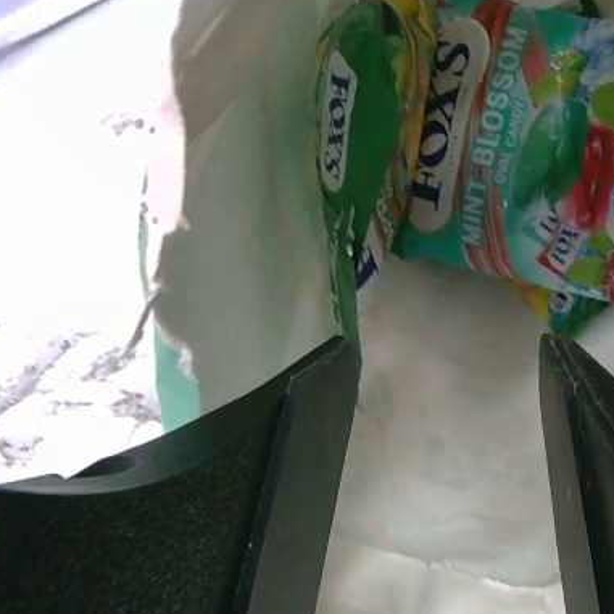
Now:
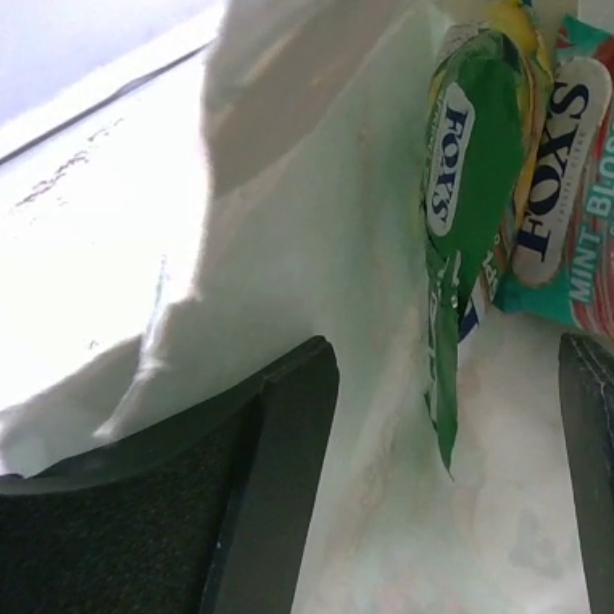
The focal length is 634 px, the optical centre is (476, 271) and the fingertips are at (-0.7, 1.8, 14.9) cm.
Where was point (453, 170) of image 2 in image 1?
[341, 131]
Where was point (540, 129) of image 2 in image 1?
[426, 87]
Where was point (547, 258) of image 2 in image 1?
[439, 207]
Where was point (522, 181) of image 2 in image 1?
[411, 136]
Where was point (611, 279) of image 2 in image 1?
[498, 223]
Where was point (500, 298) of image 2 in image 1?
[398, 247]
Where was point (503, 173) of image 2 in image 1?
[385, 134]
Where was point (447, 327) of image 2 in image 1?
[345, 275]
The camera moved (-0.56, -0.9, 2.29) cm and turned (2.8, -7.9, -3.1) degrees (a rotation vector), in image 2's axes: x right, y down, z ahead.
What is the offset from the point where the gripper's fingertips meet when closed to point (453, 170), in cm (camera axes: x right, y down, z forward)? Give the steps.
Same point in image 1: (341, 131)
Lens distortion: small
Without the rotation = (341, 131) rotated by (-2.8, 7.9, 3.1) degrees = (438, 161)
Shift in x = 438 − 453 = -15 px
Pixels from centre = 438 − 476 = -38 px
Depth = (focal length × move right − pixels from centre × move ahead) / shift = (634 × (-0.56) − (-38) × 2.29) / (-15) = (-355.04 − (-87.02)) / (-15) = -268.02 / (-15) = 17.9 cm
Right of the camera = (x − centre x) × depth / focal length = (453 − 476) × 17.9 / 634 = -0.6 cm
Down from the camera = (y − centre y) × depth / focal length = (170 − 271) × 17.9 / 634 = -2.9 cm
From the fingertips = (right, down, depth) − fingertips = (-0.6, -2.9, 17.9) − (-0.7, 1.8, 14.9) = (0.1, -4.7, 3.0) cm
Between the fingers? no
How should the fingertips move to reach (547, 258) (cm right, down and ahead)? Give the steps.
Same point in image 1: (439, 207)
Lens distortion: small
Without the rotation = (439, 207) rotated by (-2.8, 7.9, 3.1) degrees = (529, 239)
Shift in y = 239 − 258 = -19 px
Pixels from centre = 239 − 271 = -32 px
Depth = (focal length × move down − pixels from centre × move ahead) / shift = (634 × (-0.9) − (-32) × 2.29) / (-19) = (-570.6 − (-73.28)) / (-19) = -497.32 / (-19) = 26.2 cm
Right of the camera = (x − centre x) × depth / focal length = (547 − 476) × 26.2 / 634 = 2.9 cm
Down from the camera = (y − centre y) × depth / focal length = (258 − 271) × 26.2 / 634 = -0.5 cm
From the fingertips = (right, down, depth) − fingertips = (2.9, -0.5, 26.2) − (-0.7, 1.8, 14.9) = (3.6, -2.3, 11.3) cm
Between the fingers? no
